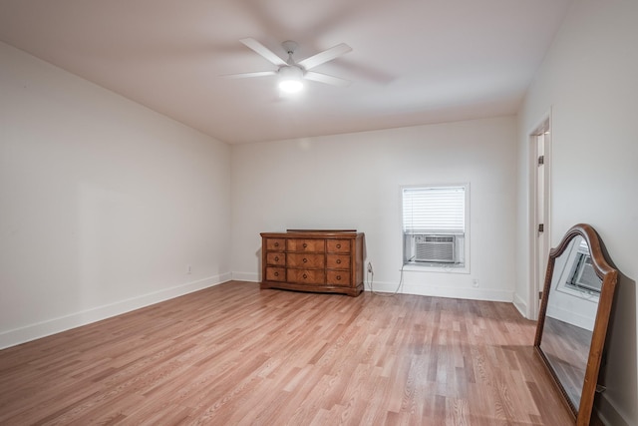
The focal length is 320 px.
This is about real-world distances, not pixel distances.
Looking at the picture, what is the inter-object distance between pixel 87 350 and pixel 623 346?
3.76m

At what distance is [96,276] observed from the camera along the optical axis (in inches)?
140

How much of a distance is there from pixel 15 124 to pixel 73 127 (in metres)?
0.51

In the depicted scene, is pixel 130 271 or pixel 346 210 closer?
pixel 130 271

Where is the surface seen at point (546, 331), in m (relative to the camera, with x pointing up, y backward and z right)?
(-0.95, -2.53, 1.82)

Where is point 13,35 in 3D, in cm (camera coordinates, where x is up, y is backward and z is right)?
(146, -261, -252)

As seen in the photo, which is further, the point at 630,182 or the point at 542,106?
the point at 542,106

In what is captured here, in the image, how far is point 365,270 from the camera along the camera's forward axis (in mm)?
5102

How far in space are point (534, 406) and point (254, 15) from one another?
3.17 metres

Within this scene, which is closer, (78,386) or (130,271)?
(78,386)

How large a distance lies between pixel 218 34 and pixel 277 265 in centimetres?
347

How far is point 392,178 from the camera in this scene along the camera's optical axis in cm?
503

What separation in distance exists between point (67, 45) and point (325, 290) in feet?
13.3

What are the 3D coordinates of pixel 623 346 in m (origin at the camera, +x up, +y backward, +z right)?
(-0.67, -1.60, 1.54)

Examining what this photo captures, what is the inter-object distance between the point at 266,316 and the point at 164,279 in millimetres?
1781

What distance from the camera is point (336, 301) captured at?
4.41m

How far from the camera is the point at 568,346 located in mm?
2043

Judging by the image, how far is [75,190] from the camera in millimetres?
3340

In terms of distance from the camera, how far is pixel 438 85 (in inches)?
137

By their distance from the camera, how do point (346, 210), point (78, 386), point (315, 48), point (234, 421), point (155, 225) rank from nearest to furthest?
point (234, 421), point (78, 386), point (315, 48), point (155, 225), point (346, 210)

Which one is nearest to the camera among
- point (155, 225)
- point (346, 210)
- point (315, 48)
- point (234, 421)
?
point (234, 421)

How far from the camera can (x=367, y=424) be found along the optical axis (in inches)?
68.9

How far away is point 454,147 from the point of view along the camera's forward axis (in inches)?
185
